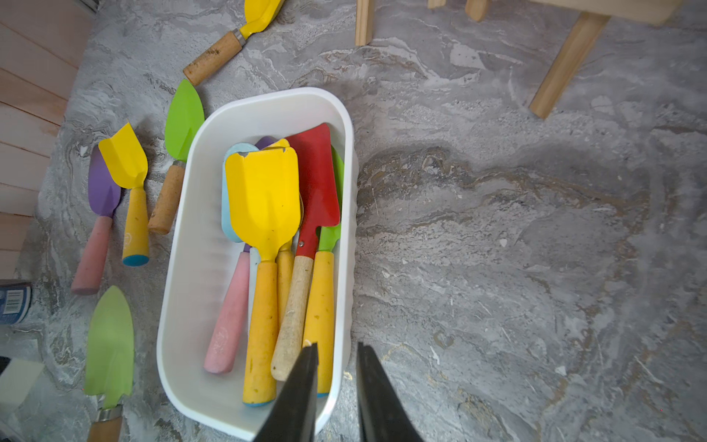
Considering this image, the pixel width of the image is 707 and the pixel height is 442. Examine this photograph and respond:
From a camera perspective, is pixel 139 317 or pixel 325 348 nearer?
pixel 325 348

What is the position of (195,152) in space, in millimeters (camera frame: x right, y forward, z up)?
(-140, 240, 59)

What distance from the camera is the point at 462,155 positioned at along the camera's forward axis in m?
0.218

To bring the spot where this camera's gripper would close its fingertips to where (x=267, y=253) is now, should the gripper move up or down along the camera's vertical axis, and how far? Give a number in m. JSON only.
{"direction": "up", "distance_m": 0.020}

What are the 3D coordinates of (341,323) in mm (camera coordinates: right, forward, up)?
(1, 159, -63)

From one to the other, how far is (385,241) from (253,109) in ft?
0.551

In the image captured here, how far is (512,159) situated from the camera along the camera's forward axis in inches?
8.03

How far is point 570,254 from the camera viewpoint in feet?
0.592

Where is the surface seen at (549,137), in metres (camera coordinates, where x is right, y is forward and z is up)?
(0.169, 0.198, 0.060)

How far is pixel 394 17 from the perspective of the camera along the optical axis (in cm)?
26.6

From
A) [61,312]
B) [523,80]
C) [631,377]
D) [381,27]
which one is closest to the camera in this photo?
[631,377]

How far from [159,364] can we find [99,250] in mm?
227

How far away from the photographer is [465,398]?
18.6cm

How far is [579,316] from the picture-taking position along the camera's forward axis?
17.3cm

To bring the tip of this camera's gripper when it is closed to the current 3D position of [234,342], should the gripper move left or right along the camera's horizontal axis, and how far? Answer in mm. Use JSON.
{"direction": "left", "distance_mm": 94}

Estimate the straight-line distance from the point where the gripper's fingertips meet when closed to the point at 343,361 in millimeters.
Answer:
78

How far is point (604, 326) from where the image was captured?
0.168m

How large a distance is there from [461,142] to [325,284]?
0.167 meters

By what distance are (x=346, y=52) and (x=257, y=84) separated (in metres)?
0.119

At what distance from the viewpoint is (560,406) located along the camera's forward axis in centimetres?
16.8

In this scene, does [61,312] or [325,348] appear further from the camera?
[61,312]

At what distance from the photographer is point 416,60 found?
0.815ft

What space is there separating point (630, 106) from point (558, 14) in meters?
0.094

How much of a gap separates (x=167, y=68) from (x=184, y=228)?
30.3 cm

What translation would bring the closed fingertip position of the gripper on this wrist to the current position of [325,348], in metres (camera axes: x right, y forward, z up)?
(-0.011, 0.089, -0.040)

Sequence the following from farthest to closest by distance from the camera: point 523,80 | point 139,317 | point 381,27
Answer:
point 139,317, point 381,27, point 523,80

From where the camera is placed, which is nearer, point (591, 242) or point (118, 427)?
point (591, 242)
